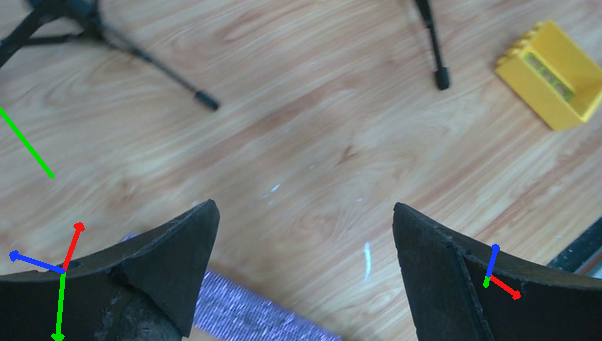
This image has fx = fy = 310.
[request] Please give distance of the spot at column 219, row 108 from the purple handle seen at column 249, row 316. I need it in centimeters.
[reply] approximately 17.7 centimetres
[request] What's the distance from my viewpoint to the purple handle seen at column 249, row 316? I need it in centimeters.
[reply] approximately 22.2 centimetres
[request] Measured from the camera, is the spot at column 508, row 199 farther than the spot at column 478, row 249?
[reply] yes
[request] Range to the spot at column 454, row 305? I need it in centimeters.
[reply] approximately 8.9 centimetres
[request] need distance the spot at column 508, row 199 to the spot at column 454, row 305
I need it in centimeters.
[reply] approximately 28.0 centimetres
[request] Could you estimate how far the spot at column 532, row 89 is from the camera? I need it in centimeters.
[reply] approximately 31.9 centimetres
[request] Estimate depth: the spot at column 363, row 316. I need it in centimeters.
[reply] approximately 27.1 centimetres
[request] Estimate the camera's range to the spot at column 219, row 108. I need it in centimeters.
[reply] approximately 27.8 centimetres
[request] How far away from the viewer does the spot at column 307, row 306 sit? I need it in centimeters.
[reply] approximately 26.4 centimetres
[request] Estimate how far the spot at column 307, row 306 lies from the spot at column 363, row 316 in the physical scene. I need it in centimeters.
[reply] approximately 5.1 centimetres
